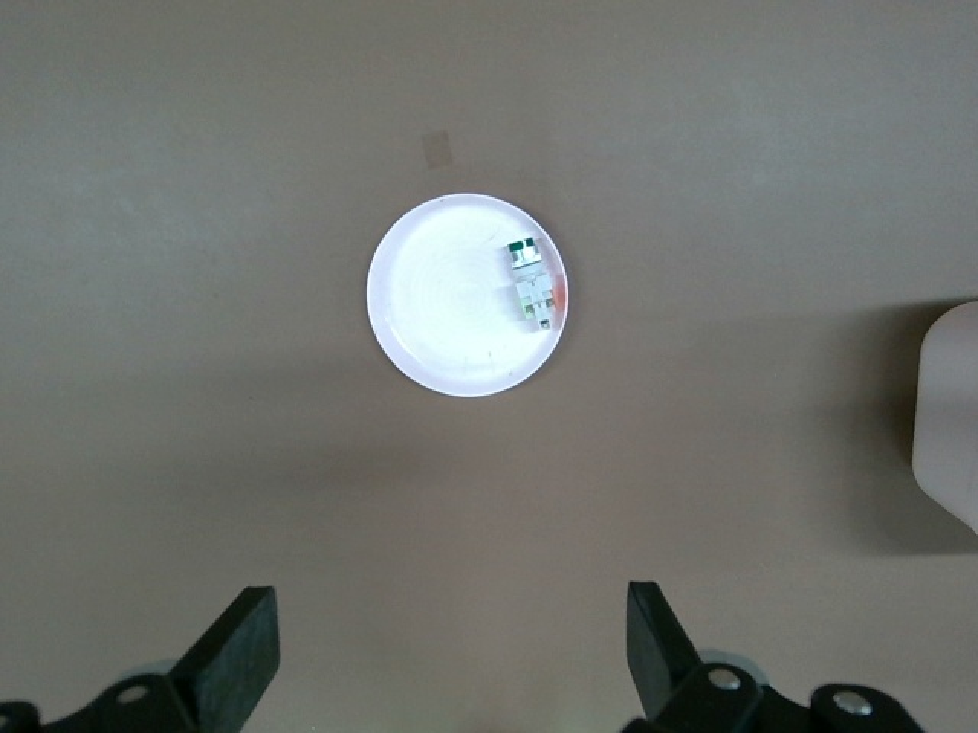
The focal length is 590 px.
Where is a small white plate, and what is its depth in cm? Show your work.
Pixel: (450, 324)
Endpoints: (467, 194), (467, 396)
Size in the image = 396 - 194 = 202 px
Real size ~ 18.6 cm
Depth = focal length * real size / size in the image = 590 * 18.6 / 202 = 54.3 cm
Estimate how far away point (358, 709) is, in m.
0.655
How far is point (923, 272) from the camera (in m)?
0.537
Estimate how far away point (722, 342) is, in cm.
55.7
